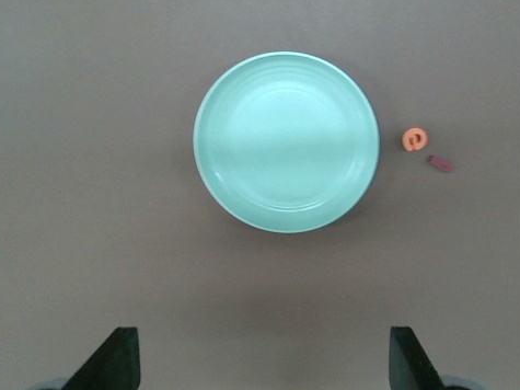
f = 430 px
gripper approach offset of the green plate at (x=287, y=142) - 32 centimeters.
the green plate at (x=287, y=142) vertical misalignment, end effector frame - Up 7 centimeters.
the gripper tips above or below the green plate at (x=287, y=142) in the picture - Below.
